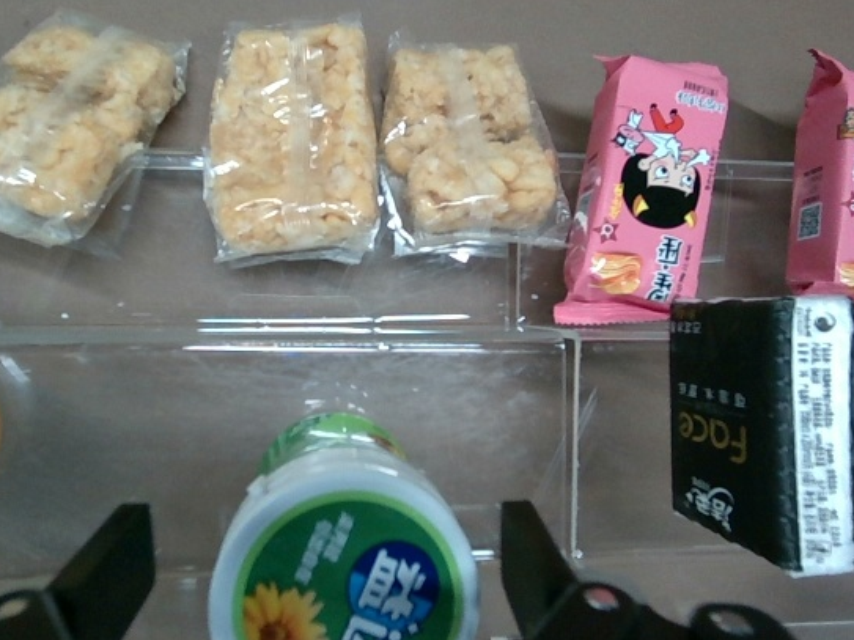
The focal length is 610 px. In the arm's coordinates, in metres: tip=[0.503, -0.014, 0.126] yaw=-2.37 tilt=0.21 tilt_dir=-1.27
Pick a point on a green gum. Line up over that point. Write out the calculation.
Green gum: pixel (345, 566)
Spot straight below the gripper: (332, 509)
Offset right in the image ≈ 0.001 m
Offset up in the image ≈ -0.001 m
Image right, in the arm's axes = (cos(yaw), sin(yaw)) = (cos(-2.37), sin(-2.37)) = (-0.717, -0.697)
Image up, in the arm's axes = (-sin(yaw), cos(yaw)) = (0.697, -0.717)
Move = offset right × image right + offset up × image up = 0.001 × (-0.717, -0.697) + (-0.001) × (0.697, -0.717) = (-0.001, 0.000) m
Target = tip + move = (0.503, -0.014) + (-0.001, 0.000) = (0.502, -0.014) m
Distance to move = √((-0.001)² + 0.000²) = 0.001 m
Lined up before the move (within 0.02 m)? 0.001 < 0.02, so yes
